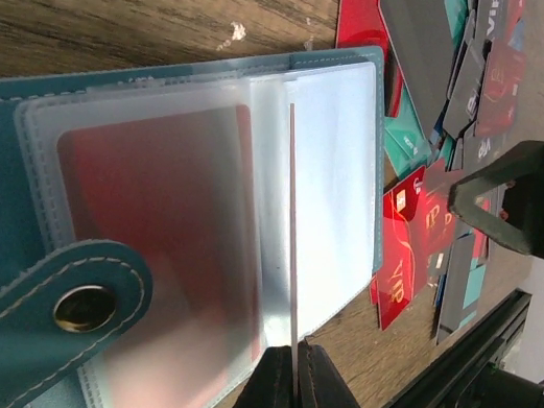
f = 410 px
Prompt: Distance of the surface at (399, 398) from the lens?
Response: 0.299 metres

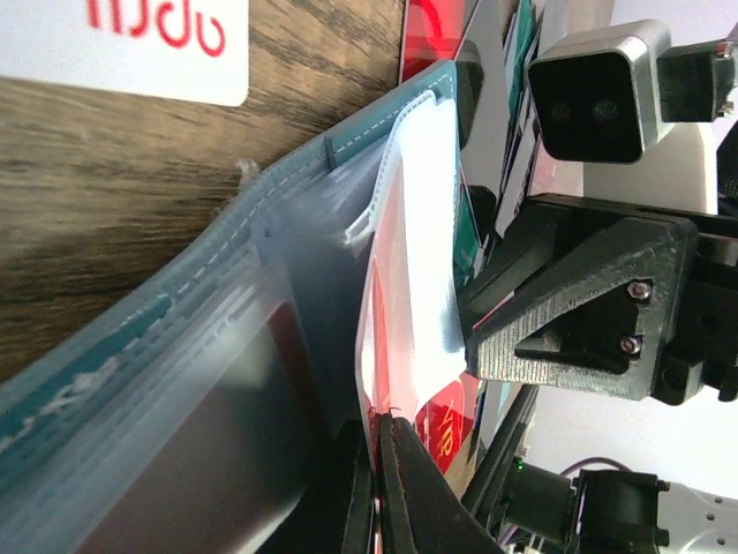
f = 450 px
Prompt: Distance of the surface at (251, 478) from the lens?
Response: 0.071 metres

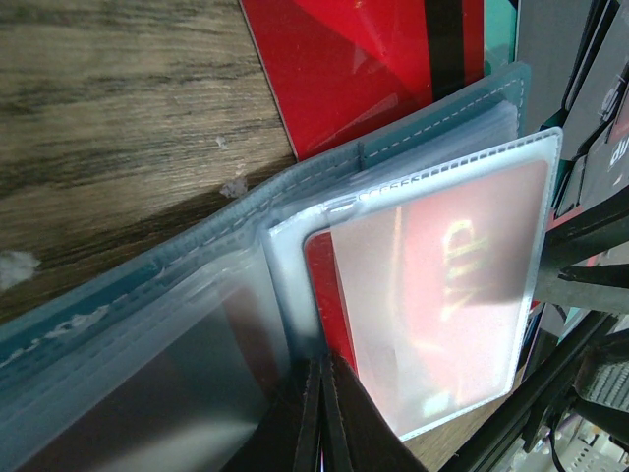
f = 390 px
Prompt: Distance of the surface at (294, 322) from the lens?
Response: 0.080 metres

